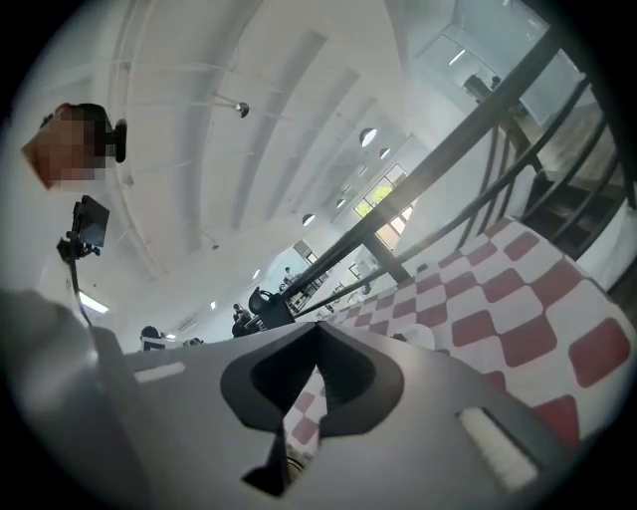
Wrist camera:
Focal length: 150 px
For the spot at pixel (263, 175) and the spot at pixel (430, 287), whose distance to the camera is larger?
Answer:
the spot at pixel (263, 175)
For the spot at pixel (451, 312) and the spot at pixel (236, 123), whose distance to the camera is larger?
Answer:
the spot at pixel (236, 123)
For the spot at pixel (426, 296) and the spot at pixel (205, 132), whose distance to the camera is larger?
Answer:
the spot at pixel (205, 132)
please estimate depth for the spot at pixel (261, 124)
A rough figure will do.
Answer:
2.5 meters
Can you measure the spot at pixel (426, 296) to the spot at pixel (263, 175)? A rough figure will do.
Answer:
4.5 meters
